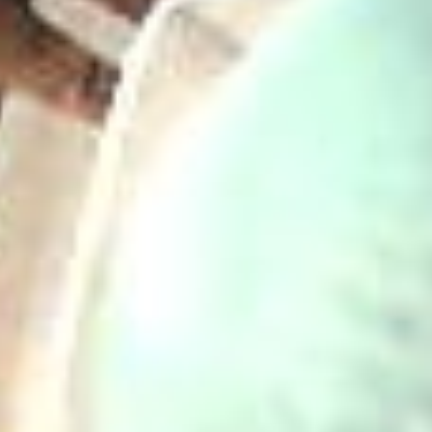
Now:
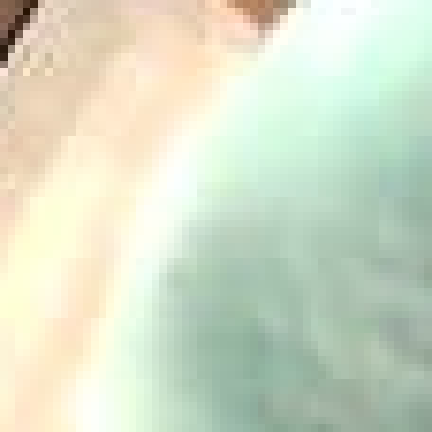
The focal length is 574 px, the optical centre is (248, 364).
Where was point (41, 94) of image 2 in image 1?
[5, 259]
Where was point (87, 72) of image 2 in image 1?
[38, 228]
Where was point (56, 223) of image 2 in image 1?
[47, 370]
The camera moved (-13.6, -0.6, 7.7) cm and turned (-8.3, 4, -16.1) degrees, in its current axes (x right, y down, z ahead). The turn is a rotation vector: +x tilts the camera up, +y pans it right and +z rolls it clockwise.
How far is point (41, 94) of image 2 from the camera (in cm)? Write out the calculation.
Match in image 1: (5, 259)
Lens distortion: too large to triangulate
Depth by eye ≈ 165.5 cm
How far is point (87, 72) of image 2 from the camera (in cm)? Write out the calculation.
Match in image 1: (38, 228)
Lens distortion: too large to triangulate
Depth by eye ≈ 155.3 cm
